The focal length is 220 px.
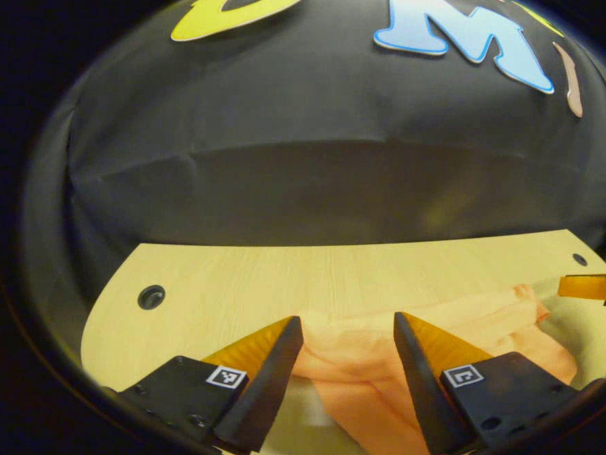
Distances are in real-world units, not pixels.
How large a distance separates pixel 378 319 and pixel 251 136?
13.00 inches

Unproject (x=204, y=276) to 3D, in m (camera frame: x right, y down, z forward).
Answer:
(-0.153, 0.082, 0.303)

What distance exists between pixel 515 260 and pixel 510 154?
232mm

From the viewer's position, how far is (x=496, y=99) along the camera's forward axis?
0.21 m

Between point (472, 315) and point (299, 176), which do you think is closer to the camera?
point (472, 315)

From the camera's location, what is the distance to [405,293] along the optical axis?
243 millimetres

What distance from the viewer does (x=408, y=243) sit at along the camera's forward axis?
33.9cm

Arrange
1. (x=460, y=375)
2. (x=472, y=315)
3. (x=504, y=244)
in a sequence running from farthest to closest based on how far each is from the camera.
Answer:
(x=504, y=244), (x=472, y=315), (x=460, y=375)

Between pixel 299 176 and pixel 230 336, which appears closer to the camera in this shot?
pixel 230 336

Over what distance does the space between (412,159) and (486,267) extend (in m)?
0.23

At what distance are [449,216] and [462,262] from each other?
3.98 inches

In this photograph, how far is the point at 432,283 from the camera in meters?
0.25

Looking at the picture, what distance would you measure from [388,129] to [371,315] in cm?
28.9

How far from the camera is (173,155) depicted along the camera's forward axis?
32.9 centimetres

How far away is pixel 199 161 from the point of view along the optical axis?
0.33 meters

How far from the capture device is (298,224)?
14.19 inches

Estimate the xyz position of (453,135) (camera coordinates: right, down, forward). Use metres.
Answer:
(0.231, -0.171, 0.261)

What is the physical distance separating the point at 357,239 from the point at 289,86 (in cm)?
30.5

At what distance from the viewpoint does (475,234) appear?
0.34m

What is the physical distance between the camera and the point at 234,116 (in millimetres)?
294

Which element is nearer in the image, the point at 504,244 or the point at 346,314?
the point at 346,314

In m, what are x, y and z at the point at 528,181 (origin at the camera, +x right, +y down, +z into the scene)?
(0.456, -0.113, 0.262)

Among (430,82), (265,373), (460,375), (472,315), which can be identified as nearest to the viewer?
(460,375)
